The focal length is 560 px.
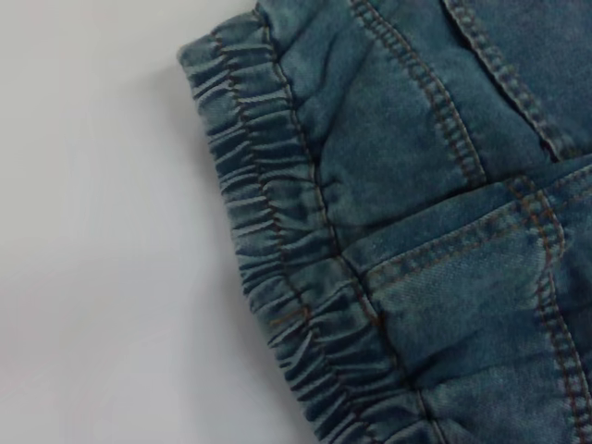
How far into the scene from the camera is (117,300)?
0.828 ft

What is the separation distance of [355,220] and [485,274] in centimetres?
5.9

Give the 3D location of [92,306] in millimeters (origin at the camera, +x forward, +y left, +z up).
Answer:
(252, 88, -37)

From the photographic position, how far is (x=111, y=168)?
268mm

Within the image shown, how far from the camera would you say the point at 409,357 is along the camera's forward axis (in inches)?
9.39

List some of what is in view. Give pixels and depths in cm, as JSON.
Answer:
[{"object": "puckered waist", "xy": [277, 240], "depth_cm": 25.2}]

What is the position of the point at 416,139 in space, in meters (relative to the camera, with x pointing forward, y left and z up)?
(0.263, -0.059, 0.040)

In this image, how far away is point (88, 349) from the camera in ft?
0.811

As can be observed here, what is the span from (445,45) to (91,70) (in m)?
0.175

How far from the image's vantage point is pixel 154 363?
9.66 inches

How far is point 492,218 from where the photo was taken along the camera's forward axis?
9.51 inches

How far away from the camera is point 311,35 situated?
10.77 inches

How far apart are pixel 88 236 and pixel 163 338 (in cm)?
5.9

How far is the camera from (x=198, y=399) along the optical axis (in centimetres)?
24.2

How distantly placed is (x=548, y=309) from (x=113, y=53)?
0.781 feet
